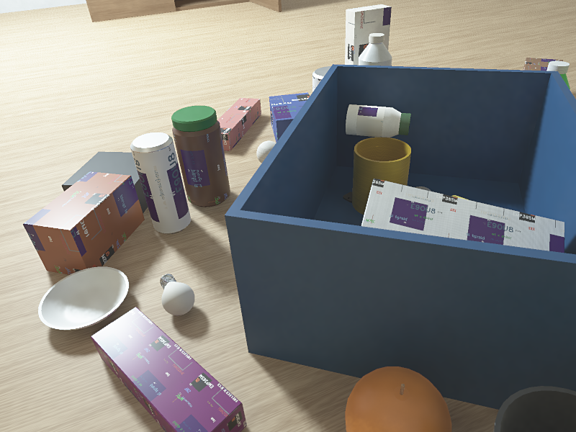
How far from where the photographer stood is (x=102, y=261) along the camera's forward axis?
549 mm

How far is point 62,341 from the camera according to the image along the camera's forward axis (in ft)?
1.49

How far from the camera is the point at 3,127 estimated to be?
96.4 centimetres

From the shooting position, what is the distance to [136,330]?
1.363 feet

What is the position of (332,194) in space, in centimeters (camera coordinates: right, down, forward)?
(6.8, -3.3, 65.4)

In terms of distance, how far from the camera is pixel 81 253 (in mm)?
511

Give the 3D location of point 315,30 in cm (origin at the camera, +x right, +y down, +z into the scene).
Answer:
(10.2, -68.2, 156.9)

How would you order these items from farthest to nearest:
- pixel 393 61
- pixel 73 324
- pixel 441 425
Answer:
pixel 393 61, pixel 73 324, pixel 441 425

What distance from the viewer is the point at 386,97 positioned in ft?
2.08

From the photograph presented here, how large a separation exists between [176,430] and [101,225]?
0.30 metres

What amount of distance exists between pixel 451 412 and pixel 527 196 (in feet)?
1.16

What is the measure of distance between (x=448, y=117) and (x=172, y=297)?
45.9 centimetres

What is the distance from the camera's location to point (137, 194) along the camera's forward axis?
62.5 centimetres

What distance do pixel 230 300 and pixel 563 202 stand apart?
1.230 ft

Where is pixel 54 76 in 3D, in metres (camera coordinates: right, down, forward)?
(-0.695, -0.415, 1.269)

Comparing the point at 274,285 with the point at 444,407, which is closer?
the point at 444,407

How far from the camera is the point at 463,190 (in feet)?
2.11

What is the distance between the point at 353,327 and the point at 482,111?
0.41 metres

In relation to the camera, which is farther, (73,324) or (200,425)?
(73,324)

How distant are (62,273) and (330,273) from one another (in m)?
0.38

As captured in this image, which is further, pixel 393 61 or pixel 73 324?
pixel 393 61

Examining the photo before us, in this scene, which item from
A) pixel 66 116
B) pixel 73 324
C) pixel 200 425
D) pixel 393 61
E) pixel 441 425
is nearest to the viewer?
pixel 441 425

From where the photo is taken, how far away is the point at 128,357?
0.39 metres
